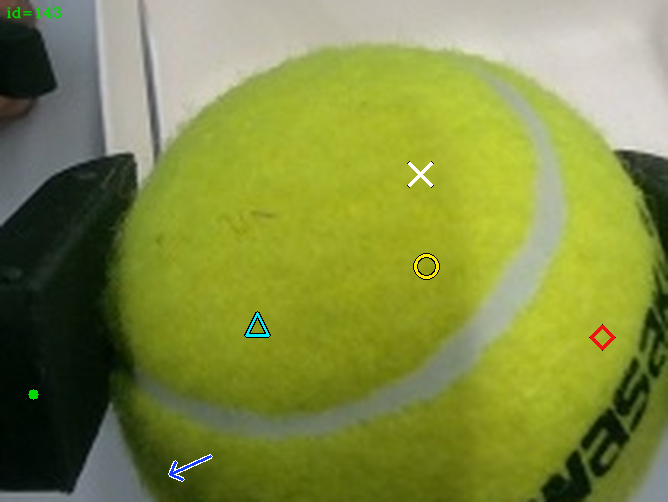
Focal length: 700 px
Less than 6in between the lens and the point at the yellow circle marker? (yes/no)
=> Yes
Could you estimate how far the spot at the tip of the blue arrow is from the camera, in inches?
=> Roughly 3.0in from the viewpoint.
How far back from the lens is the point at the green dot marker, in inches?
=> 2.9in.
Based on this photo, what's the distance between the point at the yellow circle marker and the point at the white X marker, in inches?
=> The distance is about 0.4in.
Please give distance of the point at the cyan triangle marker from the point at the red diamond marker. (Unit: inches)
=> They're about 1.4in apart.
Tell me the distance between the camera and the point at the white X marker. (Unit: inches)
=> It's 2.8in away.
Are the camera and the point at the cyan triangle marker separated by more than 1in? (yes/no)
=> Yes
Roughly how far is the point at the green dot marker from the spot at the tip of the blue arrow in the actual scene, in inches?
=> ~0.7in
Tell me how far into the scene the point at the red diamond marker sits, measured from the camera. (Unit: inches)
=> About 2.7in from the camera.
